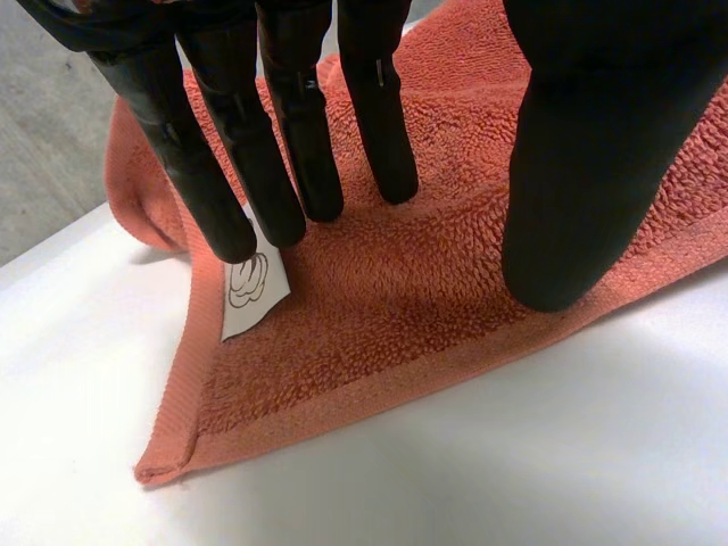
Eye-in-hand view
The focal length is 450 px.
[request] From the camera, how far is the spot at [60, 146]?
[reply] around 54.0 cm
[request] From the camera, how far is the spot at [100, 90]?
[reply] around 56.6 cm
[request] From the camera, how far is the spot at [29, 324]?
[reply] around 26.6 cm
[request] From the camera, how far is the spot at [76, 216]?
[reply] around 55.7 cm
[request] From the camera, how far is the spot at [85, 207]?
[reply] around 56.4 cm
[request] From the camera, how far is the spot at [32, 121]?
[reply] around 51.8 cm
